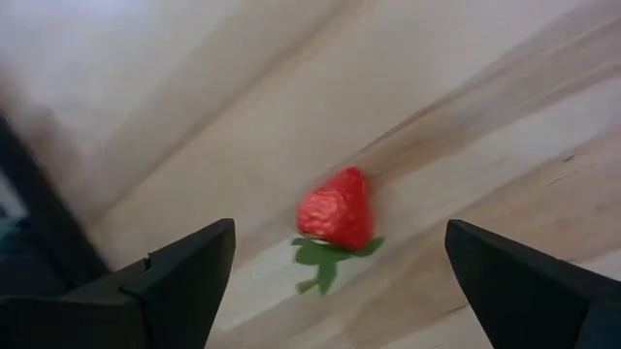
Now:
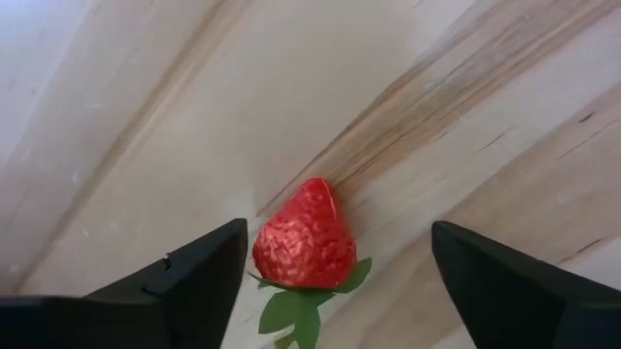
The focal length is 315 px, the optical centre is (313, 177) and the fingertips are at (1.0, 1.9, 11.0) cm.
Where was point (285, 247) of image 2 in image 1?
[324, 207]
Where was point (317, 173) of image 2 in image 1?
[355, 164]
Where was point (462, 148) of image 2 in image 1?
[468, 164]
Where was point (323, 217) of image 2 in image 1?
[355, 193]
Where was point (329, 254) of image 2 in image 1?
[355, 219]
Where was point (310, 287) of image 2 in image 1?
[336, 240]
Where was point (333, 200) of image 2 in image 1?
[364, 185]
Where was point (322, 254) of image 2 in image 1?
[350, 217]
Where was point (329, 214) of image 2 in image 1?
[359, 193]
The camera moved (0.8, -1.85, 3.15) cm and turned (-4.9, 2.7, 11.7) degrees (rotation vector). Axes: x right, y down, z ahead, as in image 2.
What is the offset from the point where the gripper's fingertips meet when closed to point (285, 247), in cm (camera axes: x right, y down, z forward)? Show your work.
Match in image 1: (324, 207)
Lens distortion: small
Corrected for the turn = (324, 207) rotated by (4.9, -2.7, -11.7) degrees = (312, 179)
Shift in y = 179 - 247 = -68 px
Pixels from centre = 179 - 177 = 2 px
Depth = (focal length × move down - pixels from centre × move ahead) / shift = (315 × (-1.85) - 2 × 3.15) / (-68) = (-582.75 - 6.3) / (-68) = -589.05 / (-68) = 8.7 cm
Right of the camera = (x - centre x) × depth / focal length = (285 - 313) × 8.7 / 315 = -0.8 cm
Down from the camera = (y - centre y) × depth / focal length = (247 - 177) × 8.7 / 315 = 1.9 cm
Offset = (right, down, depth) - fingertips = (-0.8, 1.9, 8.7) - (1.0, 1.9, 11.0) = (-1.8, 0.0, -2.3) cm
Is that point where the fingertips would close? yes
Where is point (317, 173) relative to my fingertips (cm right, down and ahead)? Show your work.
Match in image 1: (355, 164)
Lens distortion: small
Corrected for the turn = (355, 164) rotated by (4.9, -2.7, -11.7) degrees = (334, 130)
Shift in y = 130 - 173 = -43 px
Pixels from centre = 130 - 177 = -47 px
Depth = (focal length × move down - pixels from centre × move ahead) / shift = (315 × (-1.85) - (-47) × 3.15) / (-43) = (-582.75 - (-148.05)) / (-43) = -434.7 / (-43) = 10.1 cm
Right of the camera = (x - centre x) × depth / focal length = (317 - 313) × 10.1 / 315 = 0.1 cm
Down from the camera = (y - centre y) × depth / focal length = (173 - 177) × 10.1 / 315 = -0.1 cm
Offset = (right, down, depth) - fingertips = (0.1, -0.1, 10.1) - (1.0, 1.9, 11.0) = (-0.9, -2.0, -0.9) cm
Is that point where the fingertips would close? no
